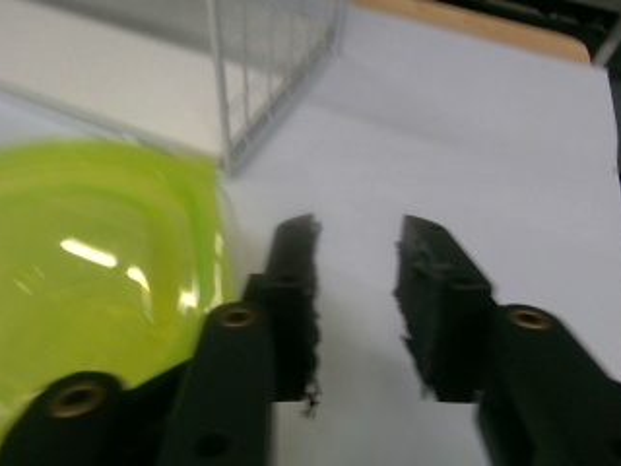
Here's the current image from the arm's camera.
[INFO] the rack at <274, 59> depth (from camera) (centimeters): 26.5
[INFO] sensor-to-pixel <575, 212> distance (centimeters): 21.9
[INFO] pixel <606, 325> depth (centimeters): 17.9
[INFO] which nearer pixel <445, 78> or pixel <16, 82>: pixel <16, 82>
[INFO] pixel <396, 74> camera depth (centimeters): 28.2
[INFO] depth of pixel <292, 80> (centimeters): 25.4
